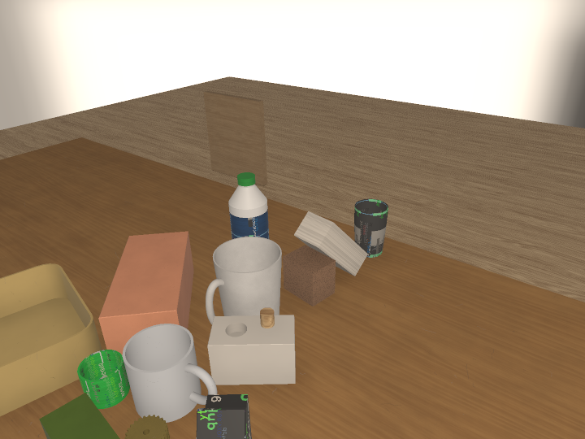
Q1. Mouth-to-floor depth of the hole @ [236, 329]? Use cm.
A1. 1.5

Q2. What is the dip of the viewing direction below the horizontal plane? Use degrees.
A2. 28

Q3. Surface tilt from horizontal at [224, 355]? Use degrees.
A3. 90

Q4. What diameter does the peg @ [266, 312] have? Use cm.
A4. 1.8

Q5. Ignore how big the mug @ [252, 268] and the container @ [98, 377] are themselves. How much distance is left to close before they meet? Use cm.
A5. 11.3

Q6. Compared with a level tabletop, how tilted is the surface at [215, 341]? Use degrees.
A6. 1

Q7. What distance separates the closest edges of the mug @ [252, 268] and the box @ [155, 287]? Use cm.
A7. 3.4

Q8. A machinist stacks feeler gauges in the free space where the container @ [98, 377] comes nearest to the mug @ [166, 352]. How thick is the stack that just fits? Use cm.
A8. 1.1

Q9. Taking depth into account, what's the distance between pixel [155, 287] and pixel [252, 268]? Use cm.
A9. 13.9

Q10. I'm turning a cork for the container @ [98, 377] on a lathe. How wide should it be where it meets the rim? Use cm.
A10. 4.6

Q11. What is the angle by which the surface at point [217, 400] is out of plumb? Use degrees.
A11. 90

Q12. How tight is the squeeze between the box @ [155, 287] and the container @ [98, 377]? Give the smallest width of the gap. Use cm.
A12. 2.0

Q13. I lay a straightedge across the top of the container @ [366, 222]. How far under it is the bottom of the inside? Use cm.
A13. 8.7

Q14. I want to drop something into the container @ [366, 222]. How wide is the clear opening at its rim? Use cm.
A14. 5.5

